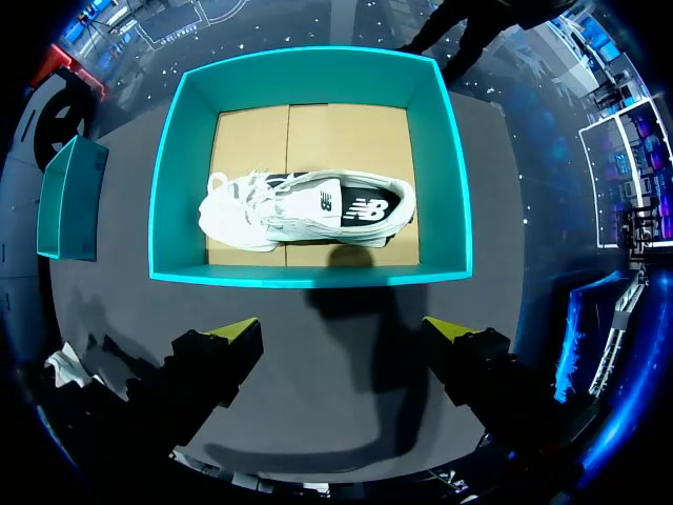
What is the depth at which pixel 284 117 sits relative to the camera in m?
0.337

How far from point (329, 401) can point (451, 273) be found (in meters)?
0.320

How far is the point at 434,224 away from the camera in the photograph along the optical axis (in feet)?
0.954

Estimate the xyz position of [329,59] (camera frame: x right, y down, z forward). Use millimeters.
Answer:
(-16, -252, 230)

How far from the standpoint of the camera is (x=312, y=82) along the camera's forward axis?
0.282 metres

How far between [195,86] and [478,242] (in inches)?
22.10

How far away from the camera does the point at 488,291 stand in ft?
1.176

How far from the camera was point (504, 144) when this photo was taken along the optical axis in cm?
37.3

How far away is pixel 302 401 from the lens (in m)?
0.332

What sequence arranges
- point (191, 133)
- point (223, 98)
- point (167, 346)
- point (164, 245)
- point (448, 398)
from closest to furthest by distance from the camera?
point (164, 245) → point (191, 133) → point (223, 98) → point (167, 346) → point (448, 398)

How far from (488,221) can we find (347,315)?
316 mm

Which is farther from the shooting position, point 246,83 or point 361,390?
point 361,390

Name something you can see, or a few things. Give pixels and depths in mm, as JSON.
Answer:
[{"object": "white shoe", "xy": [306, 209], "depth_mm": 239}]

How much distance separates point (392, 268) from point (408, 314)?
0.112 metres

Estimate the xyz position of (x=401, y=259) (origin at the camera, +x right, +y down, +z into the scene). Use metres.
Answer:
(0.094, 0.026, 0.343)

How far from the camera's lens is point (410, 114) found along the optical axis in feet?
1.097

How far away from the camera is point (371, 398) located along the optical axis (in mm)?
339

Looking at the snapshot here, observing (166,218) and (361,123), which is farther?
(361,123)
